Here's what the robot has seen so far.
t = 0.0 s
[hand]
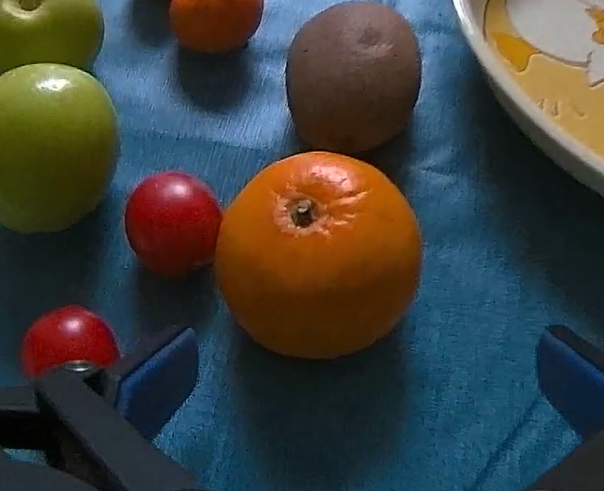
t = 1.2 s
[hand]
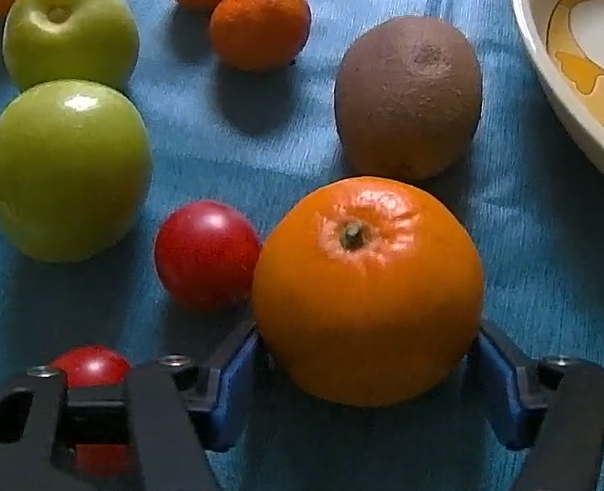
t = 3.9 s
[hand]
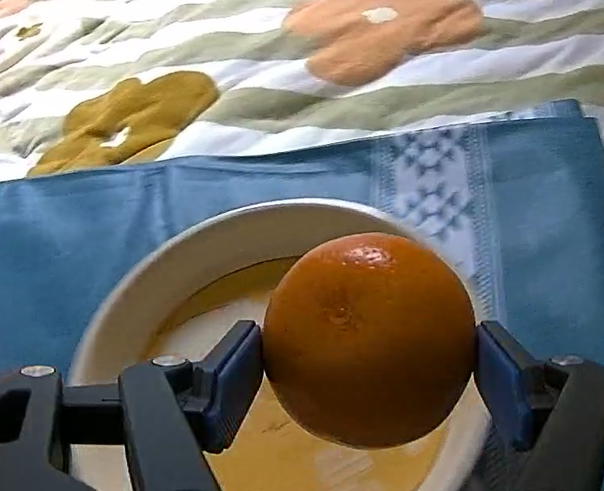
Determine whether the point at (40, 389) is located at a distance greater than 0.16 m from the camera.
no
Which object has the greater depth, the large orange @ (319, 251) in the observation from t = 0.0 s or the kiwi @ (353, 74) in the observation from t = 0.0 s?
the kiwi
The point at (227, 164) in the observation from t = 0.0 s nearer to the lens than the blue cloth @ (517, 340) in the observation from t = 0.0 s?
no
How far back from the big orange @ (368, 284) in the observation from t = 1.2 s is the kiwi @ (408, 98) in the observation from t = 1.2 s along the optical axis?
0.057 m
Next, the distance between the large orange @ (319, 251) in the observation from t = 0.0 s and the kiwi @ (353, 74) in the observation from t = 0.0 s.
0.074 m
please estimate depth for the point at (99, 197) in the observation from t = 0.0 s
0.193 m
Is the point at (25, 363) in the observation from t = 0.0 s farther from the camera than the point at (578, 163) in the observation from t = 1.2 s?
no
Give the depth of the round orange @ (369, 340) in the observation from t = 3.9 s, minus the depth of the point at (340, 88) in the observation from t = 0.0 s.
-0.072 m
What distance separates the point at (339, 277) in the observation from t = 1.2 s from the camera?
0.123 m
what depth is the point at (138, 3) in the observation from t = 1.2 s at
0.259 m
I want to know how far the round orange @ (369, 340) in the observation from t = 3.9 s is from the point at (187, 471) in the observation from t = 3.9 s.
0.062 m
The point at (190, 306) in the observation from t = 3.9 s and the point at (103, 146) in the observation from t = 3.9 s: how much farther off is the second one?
0.481 m
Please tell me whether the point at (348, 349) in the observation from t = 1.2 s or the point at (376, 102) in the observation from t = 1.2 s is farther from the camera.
the point at (376, 102) in the observation from t = 1.2 s
